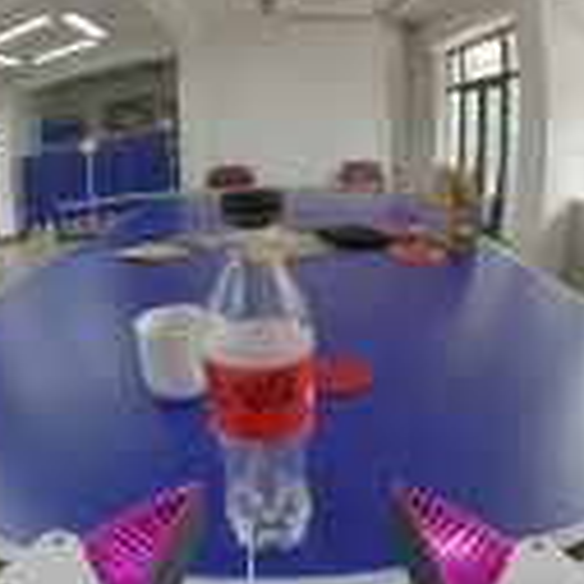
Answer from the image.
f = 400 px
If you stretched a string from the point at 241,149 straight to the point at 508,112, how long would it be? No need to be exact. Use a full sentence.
Measured in 3D, the distance from the point at 241,149 to the point at 508,112 is 4.2 m.
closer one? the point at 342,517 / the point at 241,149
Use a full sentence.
Comparing the point at 342,517 and the point at 241,149, the smaller distance from the camera belongs to the point at 342,517.
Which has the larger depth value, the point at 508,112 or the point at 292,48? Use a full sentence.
Of the point at 508,112 and the point at 292,48, the more remote from the camera is the point at 292,48.
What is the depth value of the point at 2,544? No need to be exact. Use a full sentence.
The camera is separated from the point at 2,544 by 0.2 m.
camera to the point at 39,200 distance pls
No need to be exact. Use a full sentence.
The picture puts the point at 39,200 at a depth of 6.3 m.
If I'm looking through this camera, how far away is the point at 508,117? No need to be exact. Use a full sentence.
From where the picture was taken, the point at 508,117 is about 4.1 m away.
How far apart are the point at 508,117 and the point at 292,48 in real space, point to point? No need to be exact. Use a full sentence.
The 3D distance between the point at 508,117 and the point at 292,48 comes to 3.7 m.
